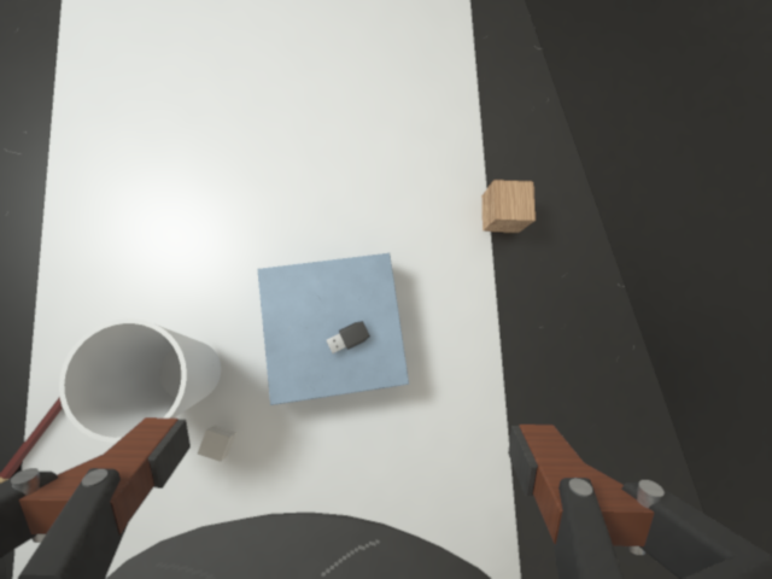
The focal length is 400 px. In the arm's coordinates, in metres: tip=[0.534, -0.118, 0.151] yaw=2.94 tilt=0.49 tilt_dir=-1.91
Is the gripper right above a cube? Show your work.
Cube: at (508, 206)
Where the gripper would land: (354, 380)
Error right in the image ≈ 0.132 m
Error up in the image ≈ 0.153 m
Image right, in the arm's axes = (cos(yaw), sin(yaw)) = (cos(2.94), sin(2.94)) = (-0.980, 0.200)
Image up, in the arm's axes = (-sin(yaw), cos(yaw)) = (-0.200, -0.980)
Move = error right × image right + error up × image up = 0.132 × (-0.980, 0.200) + 0.153 × (-0.200, -0.980) = (-0.160, -0.124) m
Target = tip + move = (0.534, -0.118) + (-0.160, -0.124) = (0.374, -0.242) m
Distance to move = √((-0.160)² + (-0.124)²) = 0.202 m
Lined up (within 0.02 m)? 0.202 ≥ 0.02, so no
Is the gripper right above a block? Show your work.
Block: at (216, 443)
Where the gripper would land: (354, 380)
Error right in the image ≈ -0.110 m
Error up in the image ≈ -0.052 m
Image right, in the arm's axes = (cos(yaw), sin(yaw)) = (cos(2.94), sin(2.94)) = (-0.980, 0.200)
Image up, in the arm's axes = (-sin(yaw), cos(yaw)) = (-0.200, -0.980)
Move = error right × image right + error up × image up = -0.110 × (-0.980, 0.200) + (-0.052) × (-0.200, -0.980) = (0.118, 0.029) m
Target = tip + move = (0.534, -0.118) + (0.118, 0.029) = (0.652, -0.089) m
Distance to move = √(0.118² + 0.029²) = 0.122 m
Lined up (within 0.02 m)? 0.122 ≥ 0.02, so no
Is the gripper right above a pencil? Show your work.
Pencil: at (31, 440)
Where the gripper would land: (354, 380)
Error right in the image ≈ -0.260 m
Error up in the image ≈ -0.053 m
Image right, in the arm's axes = (cos(yaw), sin(yaw)) = (cos(2.94), sin(2.94)) = (-0.980, 0.200)
Image up, in the arm's axes = (-sin(yaw), cos(yaw)) = (-0.200, -0.980)
Move = error right × image right + error up × image up = -0.260 × (-0.980, 0.200) + (-0.053) × (-0.200, -0.980) = (0.265, 0.000) m
Target = tip + move = (0.534, -0.118) + (0.265, 0.000) = (0.799, -0.118) m
Distance to move = √(0.265² + 0.000²) = 0.265 m
Lined up (within 0.02 m)? 0.265 ≥ 0.02, so no
